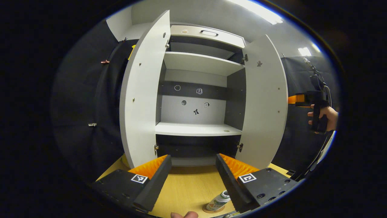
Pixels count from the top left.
**From the camera's point of view, is the spot at (265, 144) or the cabinet seen at (196, 90) farther away?**
cabinet seen at (196, 90)

**From this vantage point, how far off is the spot at (265, 154) (meters)? Number only.**
0.298

**Given the spot at (137, 129) and the spot at (151, 71), return the one farther from the camera.**
spot at (151, 71)

